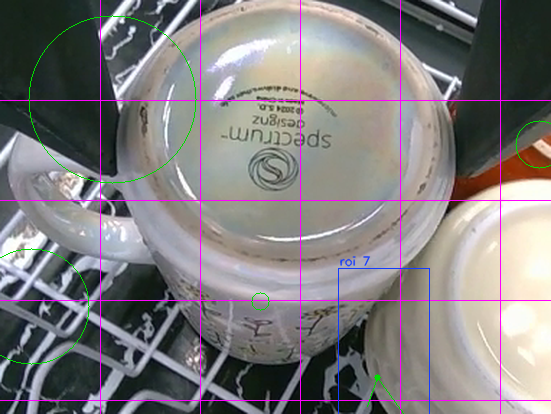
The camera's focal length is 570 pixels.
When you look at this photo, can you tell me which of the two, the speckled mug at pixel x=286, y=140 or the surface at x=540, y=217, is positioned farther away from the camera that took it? surface at x=540, y=217
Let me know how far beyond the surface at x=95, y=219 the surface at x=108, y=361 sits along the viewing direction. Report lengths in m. 0.056
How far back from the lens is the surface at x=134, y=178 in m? 0.132
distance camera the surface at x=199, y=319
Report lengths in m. 0.200
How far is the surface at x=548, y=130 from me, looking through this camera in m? 0.109
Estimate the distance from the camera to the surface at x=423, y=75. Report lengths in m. 0.142
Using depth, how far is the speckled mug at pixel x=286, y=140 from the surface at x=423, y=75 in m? 0.039
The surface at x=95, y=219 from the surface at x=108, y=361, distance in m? 0.087
